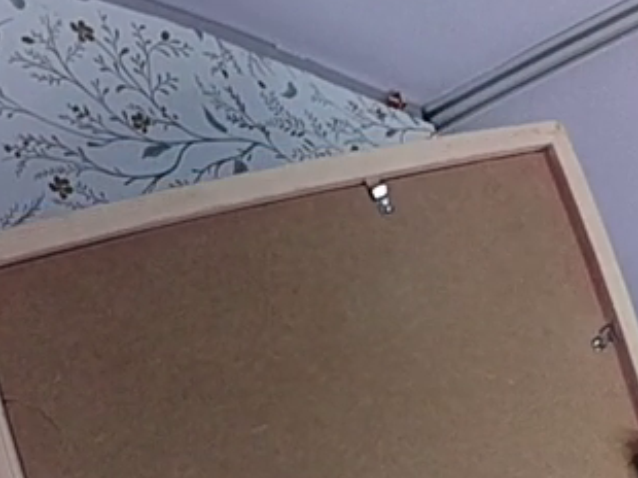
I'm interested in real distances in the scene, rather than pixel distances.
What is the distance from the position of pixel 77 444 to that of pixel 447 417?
0.171 m

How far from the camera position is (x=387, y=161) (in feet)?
1.169

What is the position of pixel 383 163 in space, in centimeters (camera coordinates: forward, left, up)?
(35.5, -3.3, 3.8)

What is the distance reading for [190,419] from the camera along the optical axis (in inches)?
11.17

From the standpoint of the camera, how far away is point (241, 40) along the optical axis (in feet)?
1.933

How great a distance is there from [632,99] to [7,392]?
72.2cm

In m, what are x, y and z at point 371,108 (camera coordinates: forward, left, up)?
(0.728, -0.054, 0.137)

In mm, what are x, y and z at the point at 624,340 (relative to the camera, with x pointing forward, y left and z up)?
(367, -172, -55)

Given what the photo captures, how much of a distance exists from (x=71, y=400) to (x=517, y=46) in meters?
0.681

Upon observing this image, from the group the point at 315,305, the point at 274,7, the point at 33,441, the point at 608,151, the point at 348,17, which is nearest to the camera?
the point at 33,441

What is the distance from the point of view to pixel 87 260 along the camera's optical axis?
289 mm

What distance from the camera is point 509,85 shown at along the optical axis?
82.3 cm

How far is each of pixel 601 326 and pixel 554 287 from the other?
38 mm

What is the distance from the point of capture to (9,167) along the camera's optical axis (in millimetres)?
361

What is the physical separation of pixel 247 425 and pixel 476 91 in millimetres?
651

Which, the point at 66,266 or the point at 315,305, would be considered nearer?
the point at 66,266

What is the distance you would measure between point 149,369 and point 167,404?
0.017 meters

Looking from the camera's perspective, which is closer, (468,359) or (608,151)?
(468,359)

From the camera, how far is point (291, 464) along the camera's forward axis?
0.292 metres

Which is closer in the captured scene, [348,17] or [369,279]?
[369,279]

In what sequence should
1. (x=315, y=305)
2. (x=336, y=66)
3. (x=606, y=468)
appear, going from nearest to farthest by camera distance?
(x=315, y=305) → (x=606, y=468) → (x=336, y=66)

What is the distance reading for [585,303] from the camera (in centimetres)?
37.4

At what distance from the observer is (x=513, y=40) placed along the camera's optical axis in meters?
0.762
